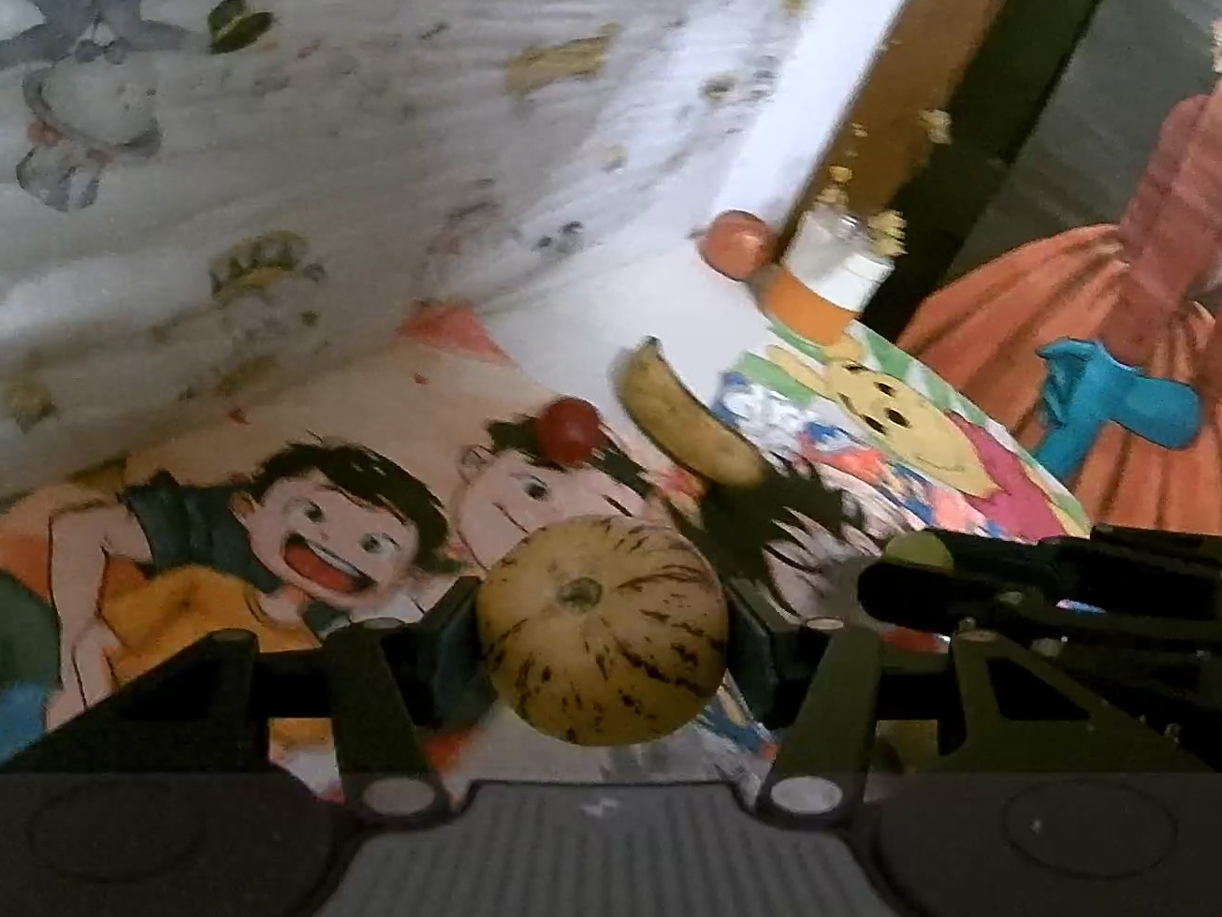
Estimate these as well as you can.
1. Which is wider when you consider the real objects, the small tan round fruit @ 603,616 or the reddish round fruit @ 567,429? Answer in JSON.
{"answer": "small tan round fruit"}
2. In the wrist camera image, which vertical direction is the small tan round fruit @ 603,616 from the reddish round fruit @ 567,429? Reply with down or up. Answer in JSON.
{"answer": "down"}
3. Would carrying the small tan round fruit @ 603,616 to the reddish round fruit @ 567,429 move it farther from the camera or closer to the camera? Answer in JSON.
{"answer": "farther"}
